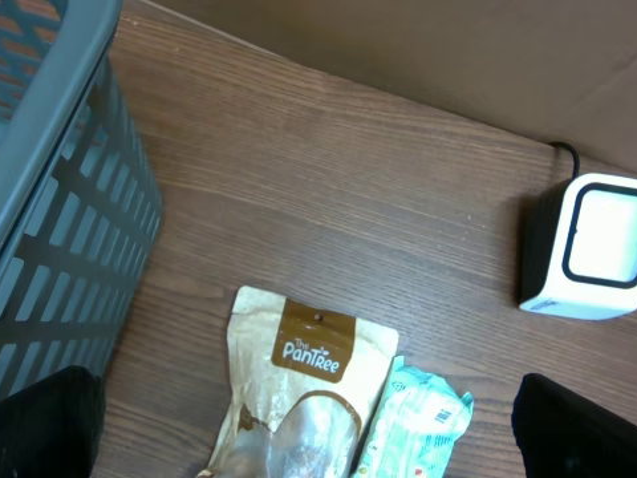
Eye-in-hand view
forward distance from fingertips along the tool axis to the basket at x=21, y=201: 5.5 centimetres.
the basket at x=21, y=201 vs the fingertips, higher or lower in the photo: Higher.
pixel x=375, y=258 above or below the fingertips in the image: Above.
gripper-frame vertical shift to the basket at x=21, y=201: 2.4 centimetres up.
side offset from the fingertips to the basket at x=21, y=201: 8.9 centimetres to the left.
